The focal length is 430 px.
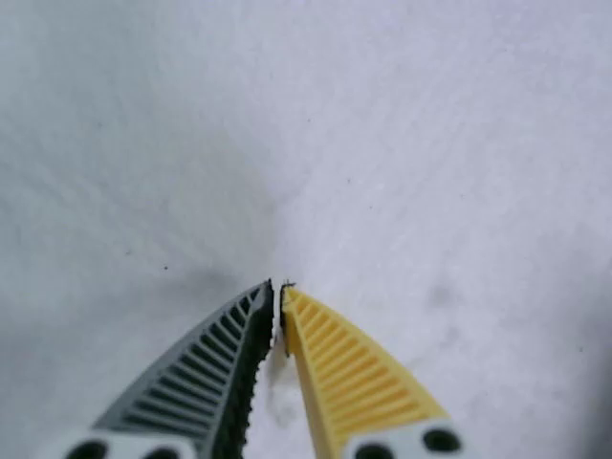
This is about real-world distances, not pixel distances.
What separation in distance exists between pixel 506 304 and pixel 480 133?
61mm

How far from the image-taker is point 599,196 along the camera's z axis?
15.9 centimetres

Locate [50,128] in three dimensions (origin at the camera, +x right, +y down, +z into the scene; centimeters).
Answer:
(-8.3, -3.3, 14.0)

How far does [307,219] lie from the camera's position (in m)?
0.146

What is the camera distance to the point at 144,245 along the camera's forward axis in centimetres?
14.0

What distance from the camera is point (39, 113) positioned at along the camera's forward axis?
13.9 cm

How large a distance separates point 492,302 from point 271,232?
0.266 ft

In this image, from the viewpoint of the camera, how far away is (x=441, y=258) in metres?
0.150

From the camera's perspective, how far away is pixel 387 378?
0.092 metres

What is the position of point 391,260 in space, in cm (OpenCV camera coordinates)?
(2.9, 1.0, 14.9)

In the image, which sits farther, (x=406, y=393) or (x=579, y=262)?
(x=579, y=262)

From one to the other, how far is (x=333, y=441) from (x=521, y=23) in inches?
6.27

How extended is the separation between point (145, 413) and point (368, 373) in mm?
45

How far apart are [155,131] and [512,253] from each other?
0.425ft

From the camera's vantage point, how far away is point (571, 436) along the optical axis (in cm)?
15.1

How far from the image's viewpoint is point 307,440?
142 millimetres

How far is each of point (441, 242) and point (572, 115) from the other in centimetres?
7.0

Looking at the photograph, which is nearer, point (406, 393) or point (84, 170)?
point (406, 393)

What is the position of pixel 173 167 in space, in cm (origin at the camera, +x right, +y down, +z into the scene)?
(-4.4, -2.1, 14.3)

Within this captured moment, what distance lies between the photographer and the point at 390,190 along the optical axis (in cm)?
15.0

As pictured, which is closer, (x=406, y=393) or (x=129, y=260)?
(x=406, y=393)
